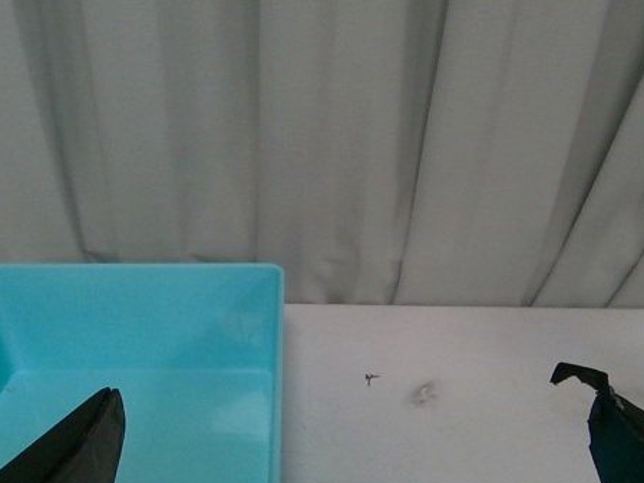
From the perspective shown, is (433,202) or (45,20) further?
(433,202)

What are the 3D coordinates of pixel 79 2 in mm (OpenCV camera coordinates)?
(-179, -177, 420)

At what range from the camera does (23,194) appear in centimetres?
48.6

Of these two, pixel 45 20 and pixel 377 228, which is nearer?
pixel 45 20

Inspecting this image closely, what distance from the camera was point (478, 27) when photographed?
1.390 ft

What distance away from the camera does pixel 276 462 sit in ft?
0.94

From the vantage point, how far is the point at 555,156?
1.604 ft

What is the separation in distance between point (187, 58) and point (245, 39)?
4.7cm

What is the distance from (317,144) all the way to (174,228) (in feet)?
0.50

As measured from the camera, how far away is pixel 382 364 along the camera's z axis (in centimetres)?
50.9

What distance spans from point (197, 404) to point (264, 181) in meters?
0.19

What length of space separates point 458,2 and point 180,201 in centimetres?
27.2

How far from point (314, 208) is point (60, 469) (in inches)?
17.36

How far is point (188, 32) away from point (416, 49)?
0.570 ft

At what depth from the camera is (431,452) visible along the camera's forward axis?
0.42 m

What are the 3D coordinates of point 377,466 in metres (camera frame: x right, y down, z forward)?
(0.040, 0.163, 0.407)

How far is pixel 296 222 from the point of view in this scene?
517mm

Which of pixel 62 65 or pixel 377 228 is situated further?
pixel 377 228

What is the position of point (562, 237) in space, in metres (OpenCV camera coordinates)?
(0.226, -0.004, 0.548)

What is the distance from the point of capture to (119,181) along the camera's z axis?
48.5cm

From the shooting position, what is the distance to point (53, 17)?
1.412 ft
